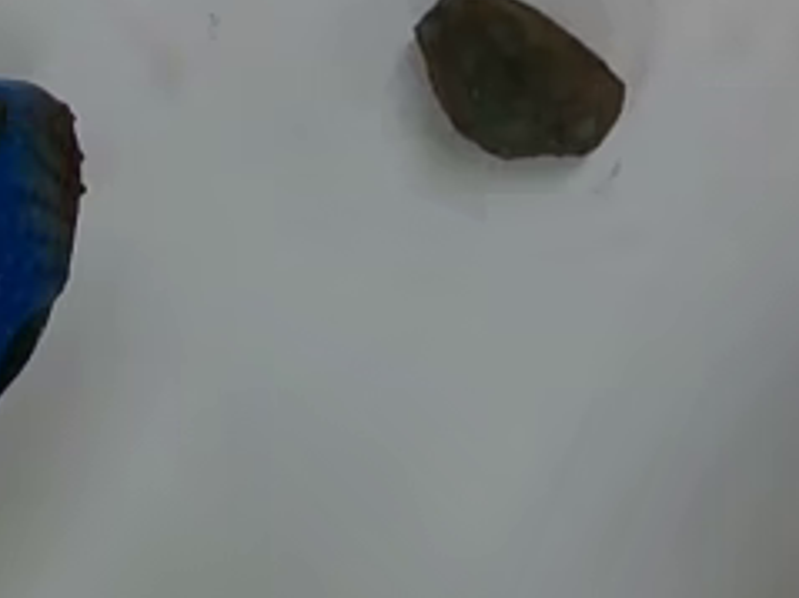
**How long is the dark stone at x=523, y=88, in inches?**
1.1 inches.

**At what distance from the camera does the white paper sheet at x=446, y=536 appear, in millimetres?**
192 millimetres.

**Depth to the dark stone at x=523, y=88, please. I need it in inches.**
6.6 inches.

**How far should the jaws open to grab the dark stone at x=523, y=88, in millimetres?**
18 millimetres.

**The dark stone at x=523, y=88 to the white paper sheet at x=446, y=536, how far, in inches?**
2.7 inches.

